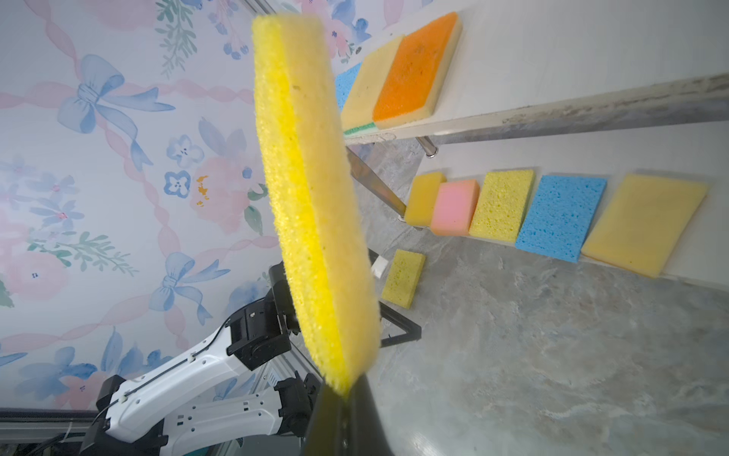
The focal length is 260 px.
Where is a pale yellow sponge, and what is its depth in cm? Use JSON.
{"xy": [297, 111], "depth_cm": 7.0}
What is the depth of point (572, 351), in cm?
37.0
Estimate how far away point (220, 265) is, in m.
0.70
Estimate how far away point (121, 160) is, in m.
0.54
